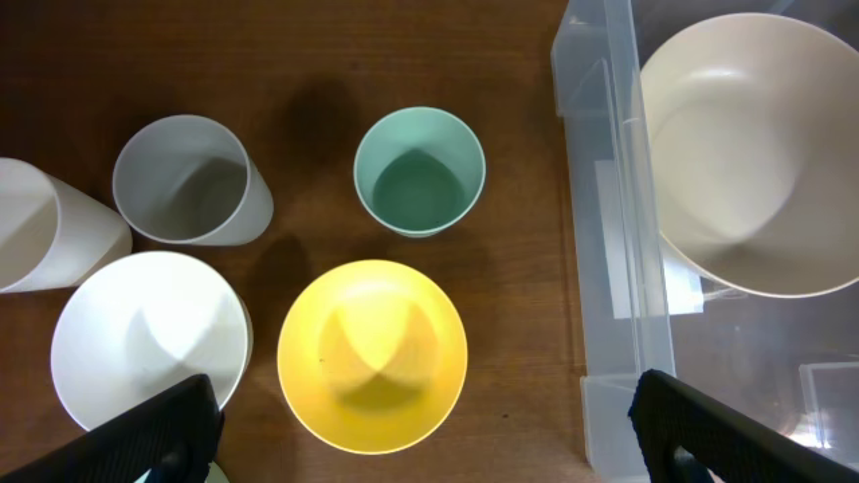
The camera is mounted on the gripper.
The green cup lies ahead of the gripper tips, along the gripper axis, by 25.0cm.
